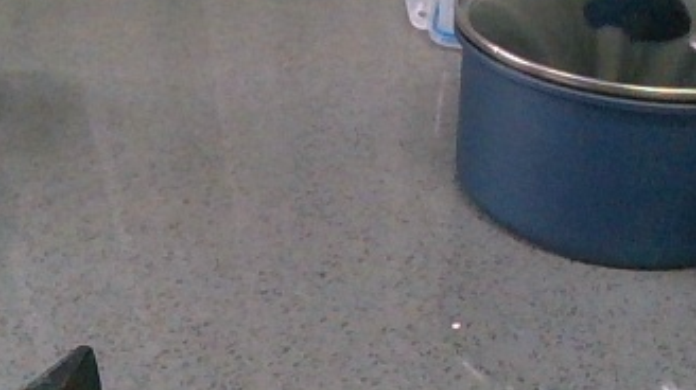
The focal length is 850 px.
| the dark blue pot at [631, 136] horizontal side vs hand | Right |
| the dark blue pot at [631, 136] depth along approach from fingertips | 0.226 meters |
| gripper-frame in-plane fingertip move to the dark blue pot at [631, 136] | Right 0.099 meters and down 0.084 meters |
